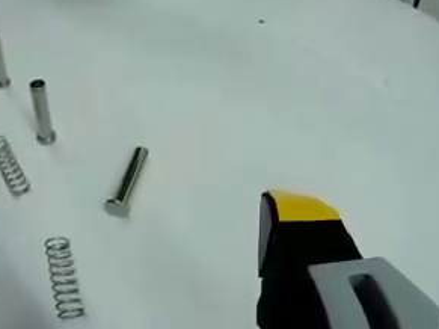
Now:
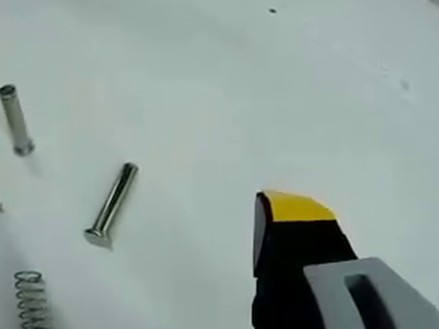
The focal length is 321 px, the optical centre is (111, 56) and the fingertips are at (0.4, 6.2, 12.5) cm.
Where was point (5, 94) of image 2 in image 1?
[35, 87]
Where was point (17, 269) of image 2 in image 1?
[47, 236]
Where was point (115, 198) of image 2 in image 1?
[129, 176]
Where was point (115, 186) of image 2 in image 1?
[128, 166]
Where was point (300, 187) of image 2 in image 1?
[301, 185]
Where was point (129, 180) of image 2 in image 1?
[141, 161]
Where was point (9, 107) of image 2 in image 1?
[38, 99]
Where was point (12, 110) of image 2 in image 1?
[40, 102]
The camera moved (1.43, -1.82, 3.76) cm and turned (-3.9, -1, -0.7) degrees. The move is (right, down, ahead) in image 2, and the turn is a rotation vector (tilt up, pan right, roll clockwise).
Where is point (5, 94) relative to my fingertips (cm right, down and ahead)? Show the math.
In image 1: (35, 87)
Lens distortion: too large to triangulate
Depth ~ 19.0 cm
Right of the camera ~ -6.6 cm
Down from the camera ~ 2.3 cm
From the fingertips = (right, down, depth) - fingertips = (-6.6, 2.3, 19.0) - (0.4, 6.2, 12.5) = (-7.0, -3.9, 6.5) cm
Would closing now pinch that exact spot? no
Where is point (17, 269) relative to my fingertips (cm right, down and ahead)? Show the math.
In image 1: (47, 236)
Lens distortion: too large to triangulate
Depth ~ 14.9 cm
Right of the camera ~ -5.4 cm
Down from the camera ~ 12.2 cm
From the fingertips = (right, down, depth) - fingertips = (-5.4, 12.2, 14.9) - (0.4, 6.2, 12.5) = (-5.8, 6.0, 2.4) cm
Would closing now pinch that exact spot? no
